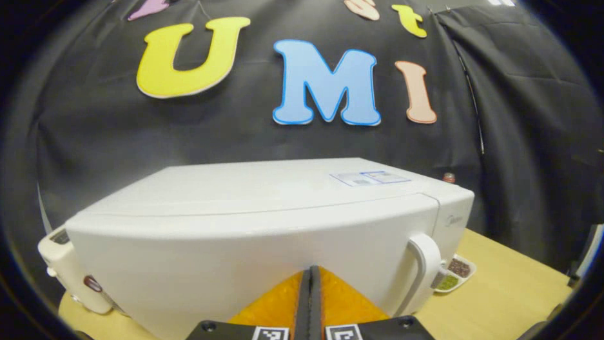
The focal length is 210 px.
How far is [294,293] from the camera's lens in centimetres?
10.2

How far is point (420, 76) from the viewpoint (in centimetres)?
68.2

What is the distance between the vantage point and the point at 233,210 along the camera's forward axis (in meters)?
0.147

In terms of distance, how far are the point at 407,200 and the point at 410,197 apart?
0.011 meters

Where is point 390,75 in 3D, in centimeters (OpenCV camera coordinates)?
(32.5, -40.1, 64.2)

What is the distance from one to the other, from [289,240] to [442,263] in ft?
0.699

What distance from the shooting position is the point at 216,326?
59 millimetres

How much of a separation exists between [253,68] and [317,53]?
212 mm

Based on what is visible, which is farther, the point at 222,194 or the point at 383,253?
the point at 222,194

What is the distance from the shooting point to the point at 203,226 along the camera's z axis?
0.385 ft

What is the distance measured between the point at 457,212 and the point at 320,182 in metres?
0.164

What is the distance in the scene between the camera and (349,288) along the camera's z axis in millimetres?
104

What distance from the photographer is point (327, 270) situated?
13.0cm

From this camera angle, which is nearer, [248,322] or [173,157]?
[248,322]

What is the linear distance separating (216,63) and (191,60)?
3.27 inches

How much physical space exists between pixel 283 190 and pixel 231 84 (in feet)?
1.500

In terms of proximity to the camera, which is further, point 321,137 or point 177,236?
point 321,137

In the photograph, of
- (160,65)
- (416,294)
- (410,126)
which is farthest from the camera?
(410,126)

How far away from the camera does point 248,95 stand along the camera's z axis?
521mm

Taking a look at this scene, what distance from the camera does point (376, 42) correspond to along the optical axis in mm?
615

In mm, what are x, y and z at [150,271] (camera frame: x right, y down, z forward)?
(-116, 85, 106)

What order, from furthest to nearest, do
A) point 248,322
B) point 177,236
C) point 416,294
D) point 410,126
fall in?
point 410,126, point 416,294, point 177,236, point 248,322

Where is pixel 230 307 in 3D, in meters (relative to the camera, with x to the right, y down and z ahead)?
(-0.060, 0.129, 0.128)
